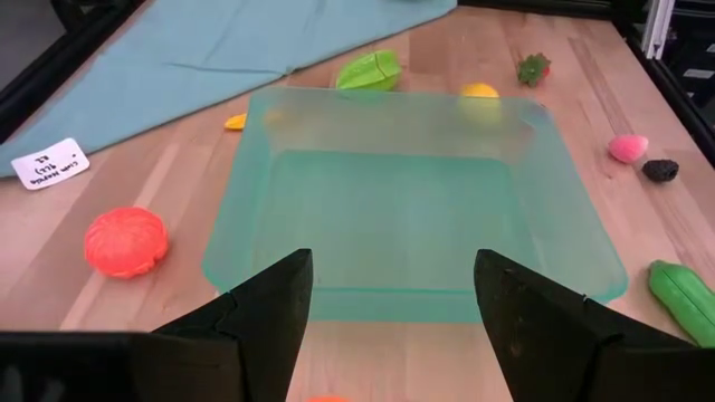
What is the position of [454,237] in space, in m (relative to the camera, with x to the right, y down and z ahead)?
(0.079, 0.027, 0.304)

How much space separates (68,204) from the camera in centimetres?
29.6

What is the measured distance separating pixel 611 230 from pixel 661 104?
24.8cm

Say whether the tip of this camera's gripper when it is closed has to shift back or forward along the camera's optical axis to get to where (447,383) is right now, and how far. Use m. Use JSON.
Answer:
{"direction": "forward", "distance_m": 0.126}

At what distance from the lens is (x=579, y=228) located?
0.259 meters

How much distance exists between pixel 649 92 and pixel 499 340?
534mm

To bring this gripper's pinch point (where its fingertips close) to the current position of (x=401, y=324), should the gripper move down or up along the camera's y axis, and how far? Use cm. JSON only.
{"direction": "down", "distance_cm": 6.6}

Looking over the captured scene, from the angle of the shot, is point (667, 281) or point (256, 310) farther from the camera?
point (667, 281)

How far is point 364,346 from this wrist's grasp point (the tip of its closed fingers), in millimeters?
158

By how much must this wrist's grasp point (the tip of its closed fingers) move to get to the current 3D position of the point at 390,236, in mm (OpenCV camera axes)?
(14, 7, 190)

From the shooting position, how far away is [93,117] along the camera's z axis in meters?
0.359

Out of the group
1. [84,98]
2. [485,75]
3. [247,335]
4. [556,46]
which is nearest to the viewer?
[247,335]

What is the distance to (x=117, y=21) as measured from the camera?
18.23 inches

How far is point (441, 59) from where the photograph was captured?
1.552ft

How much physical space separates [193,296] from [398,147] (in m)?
0.221

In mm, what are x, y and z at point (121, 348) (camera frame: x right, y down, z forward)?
(-23, 14, 35)

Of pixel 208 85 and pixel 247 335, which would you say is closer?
pixel 247 335

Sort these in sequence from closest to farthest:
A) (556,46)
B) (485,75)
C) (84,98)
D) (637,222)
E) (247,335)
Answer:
(247,335) < (637,222) < (84,98) < (485,75) < (556,46)

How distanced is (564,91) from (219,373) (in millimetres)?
511

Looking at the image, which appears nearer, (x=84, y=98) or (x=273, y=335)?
(x=273, y=335)

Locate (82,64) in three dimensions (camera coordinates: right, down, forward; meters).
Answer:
(-0.325, -0.164, 0.417)

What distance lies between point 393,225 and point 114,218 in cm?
20.8

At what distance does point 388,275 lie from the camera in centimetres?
27.7

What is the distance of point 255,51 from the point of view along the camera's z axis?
0.447 m

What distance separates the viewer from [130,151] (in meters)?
0.339

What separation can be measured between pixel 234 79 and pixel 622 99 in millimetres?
473

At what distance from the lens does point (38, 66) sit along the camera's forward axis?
38.3cm
